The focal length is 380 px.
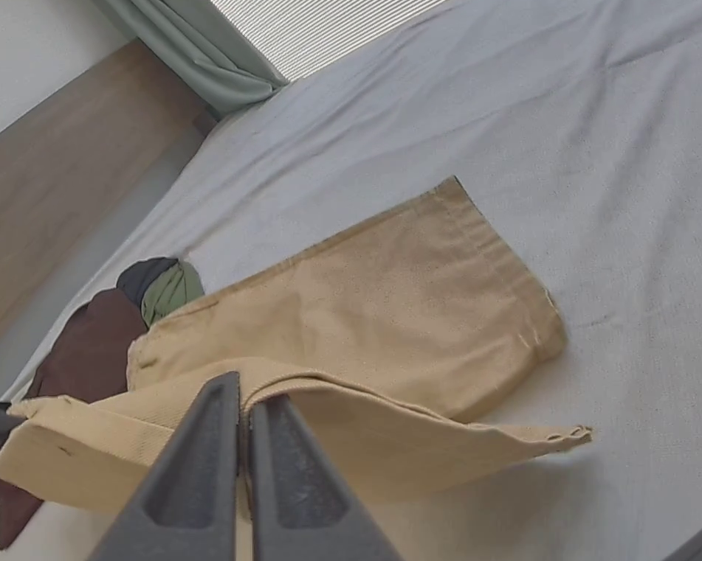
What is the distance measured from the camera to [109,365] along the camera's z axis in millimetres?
492

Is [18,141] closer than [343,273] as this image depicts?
No

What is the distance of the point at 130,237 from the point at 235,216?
0.465 m

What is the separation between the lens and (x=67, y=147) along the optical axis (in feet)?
2.862

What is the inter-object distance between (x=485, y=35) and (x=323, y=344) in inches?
24.34

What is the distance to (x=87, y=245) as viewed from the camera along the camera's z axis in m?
0.919

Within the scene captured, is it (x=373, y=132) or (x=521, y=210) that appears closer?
(x=521, y=210)

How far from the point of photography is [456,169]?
43.6cm

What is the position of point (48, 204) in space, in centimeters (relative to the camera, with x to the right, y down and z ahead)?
(-82.5, -17.3, 82.4)

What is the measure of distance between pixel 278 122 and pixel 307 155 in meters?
0.329

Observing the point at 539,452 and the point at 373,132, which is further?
the point at 373,132

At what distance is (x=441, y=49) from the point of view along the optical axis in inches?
26.78

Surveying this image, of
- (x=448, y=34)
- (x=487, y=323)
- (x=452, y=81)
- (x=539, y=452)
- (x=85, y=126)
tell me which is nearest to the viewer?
(x=539, y=452)

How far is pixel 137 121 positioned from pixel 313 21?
2.323 ft

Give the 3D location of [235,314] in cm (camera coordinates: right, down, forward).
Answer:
(-13.2, 4.3, 44.0)

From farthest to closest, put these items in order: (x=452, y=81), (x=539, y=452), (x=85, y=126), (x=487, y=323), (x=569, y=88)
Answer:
(x=85, y=126), (x=452, y=81), (x=569, y=88), (x=487, y=323), (x=539, y=452)

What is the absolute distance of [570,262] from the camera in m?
0.290

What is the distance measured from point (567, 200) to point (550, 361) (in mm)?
147

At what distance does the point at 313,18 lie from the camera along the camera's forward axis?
1.078 m

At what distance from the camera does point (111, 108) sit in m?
0.995

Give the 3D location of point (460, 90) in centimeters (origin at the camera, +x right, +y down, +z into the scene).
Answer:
(17.9, -27.5, 54.2)

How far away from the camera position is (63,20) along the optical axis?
2.771 feet

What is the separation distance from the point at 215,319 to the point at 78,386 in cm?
25.6
